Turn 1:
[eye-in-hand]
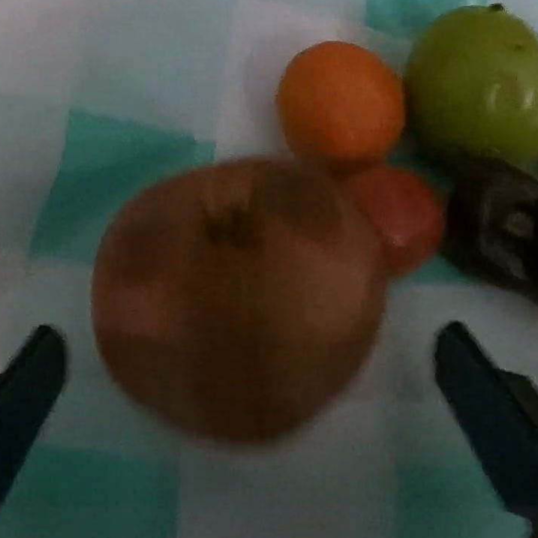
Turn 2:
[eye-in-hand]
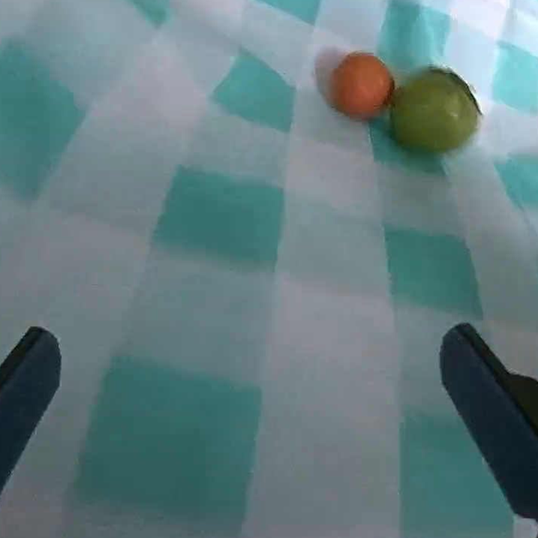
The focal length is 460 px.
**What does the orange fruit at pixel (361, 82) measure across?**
Best guess: 4.4 cm.

